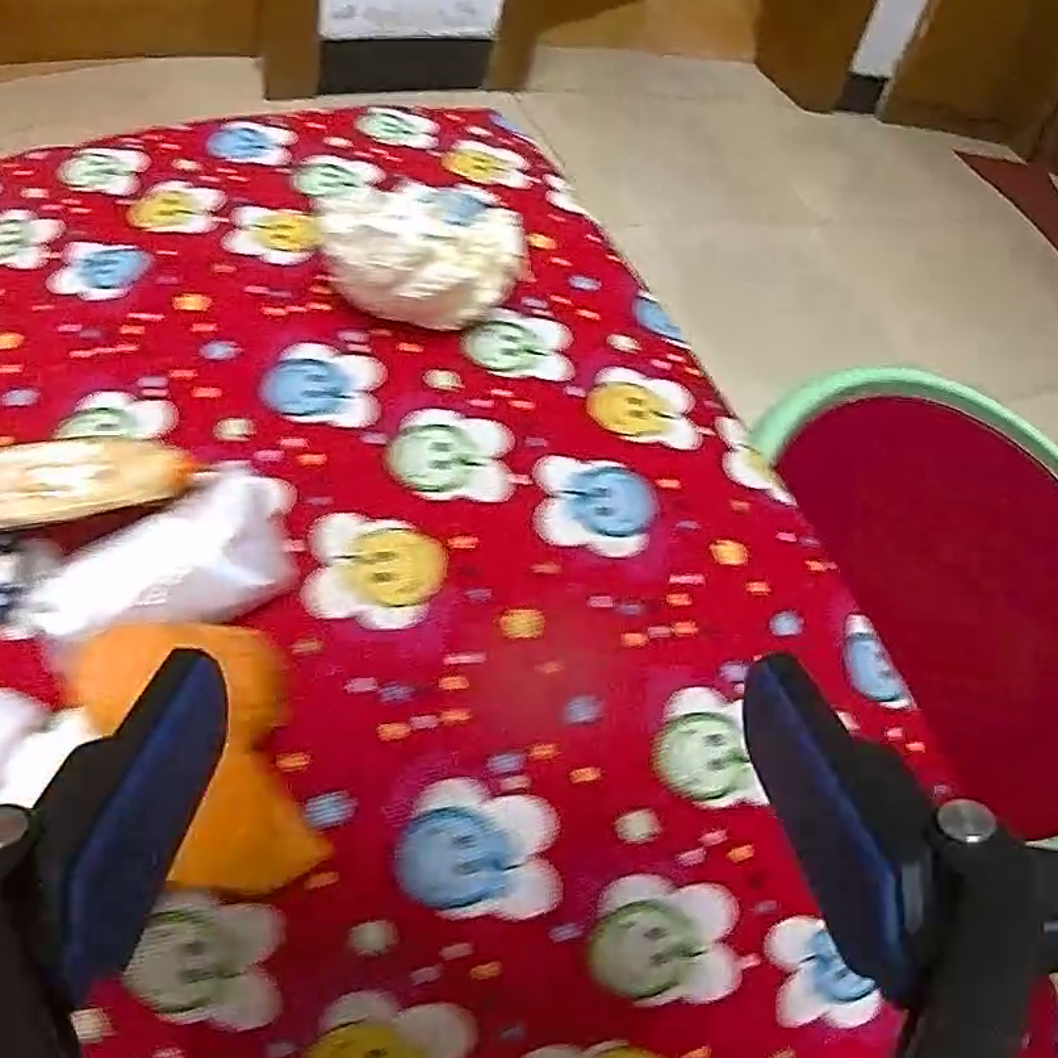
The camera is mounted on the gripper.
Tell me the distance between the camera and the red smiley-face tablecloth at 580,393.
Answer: ~11 inches
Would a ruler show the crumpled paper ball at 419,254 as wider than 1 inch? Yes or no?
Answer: Yes
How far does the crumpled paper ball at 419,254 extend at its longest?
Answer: ~3 inches
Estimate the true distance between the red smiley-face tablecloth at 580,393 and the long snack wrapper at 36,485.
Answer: ~7 inches
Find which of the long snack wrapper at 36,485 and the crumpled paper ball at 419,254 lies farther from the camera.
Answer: The crumpled paper ball
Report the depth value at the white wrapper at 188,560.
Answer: ~7 inches
